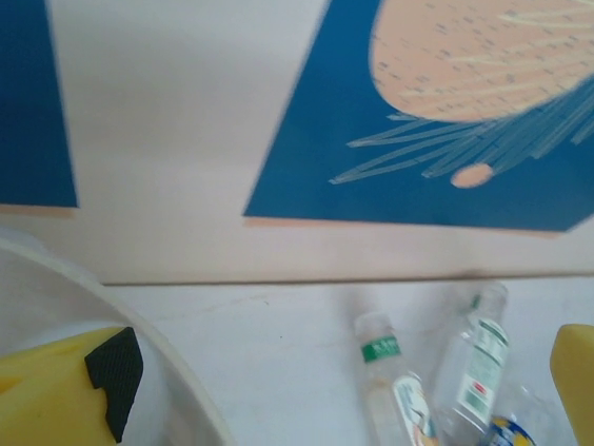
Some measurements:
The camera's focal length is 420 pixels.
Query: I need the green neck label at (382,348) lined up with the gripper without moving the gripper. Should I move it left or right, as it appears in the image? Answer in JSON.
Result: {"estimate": "left"}
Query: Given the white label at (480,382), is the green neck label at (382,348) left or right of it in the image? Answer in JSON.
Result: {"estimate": "left"}
